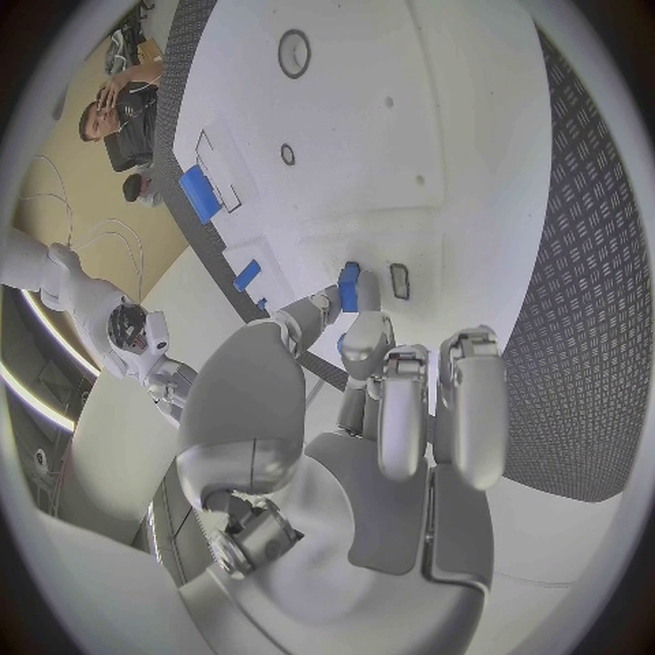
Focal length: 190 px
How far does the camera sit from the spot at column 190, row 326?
Around 1218 mm.
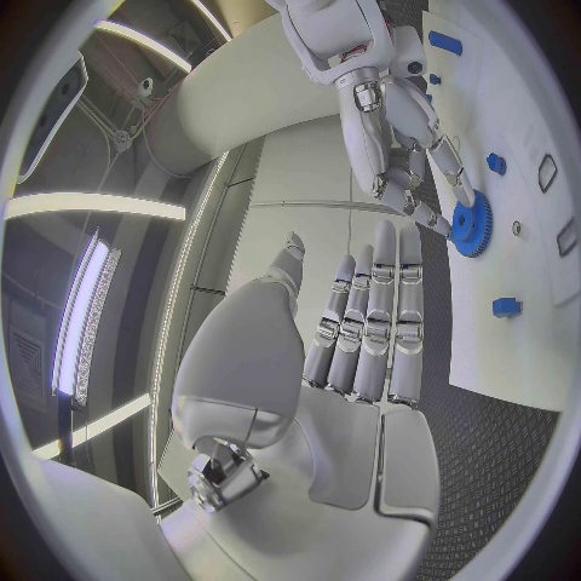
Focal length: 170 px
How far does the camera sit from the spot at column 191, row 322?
Around 1558 mm.
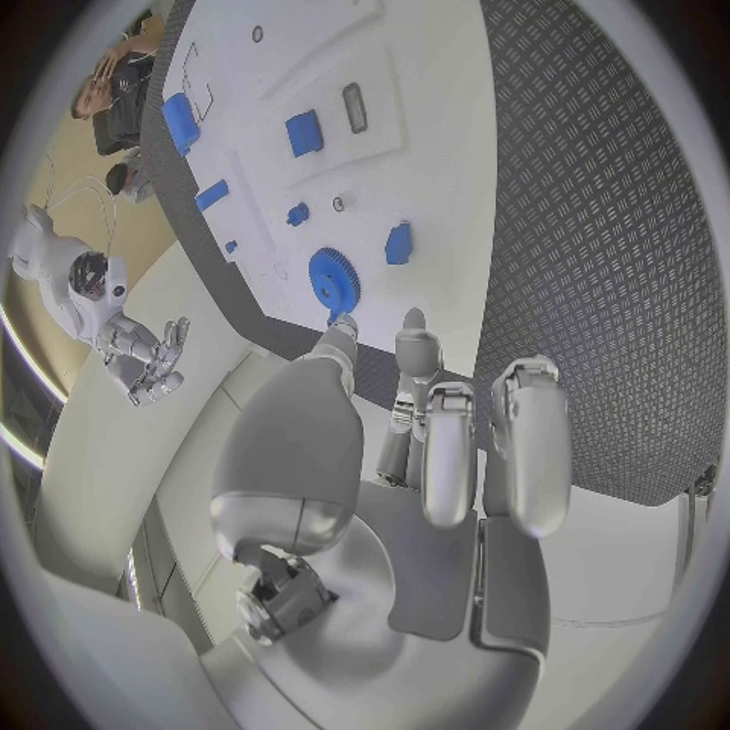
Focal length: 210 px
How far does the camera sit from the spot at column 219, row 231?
Around 230 mm.
